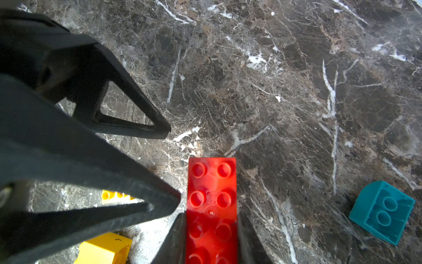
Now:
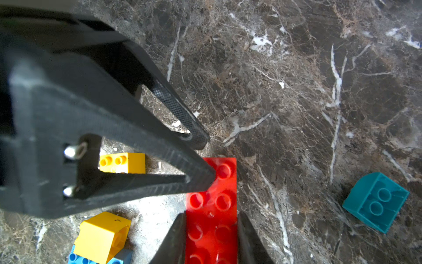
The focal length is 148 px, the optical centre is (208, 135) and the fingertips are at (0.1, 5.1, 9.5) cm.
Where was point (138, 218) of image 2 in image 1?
[139, 237]
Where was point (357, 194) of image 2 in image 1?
[362, 204]
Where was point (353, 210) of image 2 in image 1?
[360, 221]
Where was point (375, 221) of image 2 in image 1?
[384, 233]
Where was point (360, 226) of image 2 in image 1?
[370, 239]
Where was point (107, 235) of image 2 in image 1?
[107, 256]
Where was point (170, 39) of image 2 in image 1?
[171, 60]
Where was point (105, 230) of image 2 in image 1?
[105, 250]
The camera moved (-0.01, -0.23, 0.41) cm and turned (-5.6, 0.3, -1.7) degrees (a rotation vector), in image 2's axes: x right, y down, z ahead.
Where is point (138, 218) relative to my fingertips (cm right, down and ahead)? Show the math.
Same point in image 1: (139, 237)
Lens distortion: small
Corrected for the turn = (139, 237) rotated by (5.6, -0.3, 1.7) degrees = (139, 215)
Parallax in y = 215 − 218 = -3 px, too small to triangulate
Depth ≈ 18.9 cm
Right of the camera ≈ -9.0 cm
Down from the camera ≈ 9.8 cm
From the fingertips = (right, down, depth) − fingertips = (-9.0, 9.8, 18.9) − (0.1, 5.1, 9.5) = (-9.1, 4.7, 9.4) cm
Between the fingers? no
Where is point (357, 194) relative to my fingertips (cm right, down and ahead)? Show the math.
Same point in image 1: (362, 204)
Lens distortion: small
Corrected for the turn = (362, 204) rotated by (5.6, -0.3, 1.7) degrees = (352, 191)
Parallax in x = 352 − 357 = -5 px, too small to triangulate
Depth ≈ 16.3 cm
Right of the camera ≈ 16.4 cm
Down from the camera ≈ 6.1 cm
From the fingertips = (right, down, depth) − fingertips = (16.4, 6.1, 16.3) − (0.1, 5.1, 9.5) = (16.3, 1.0, 6.8) cm
Between the fingers? no
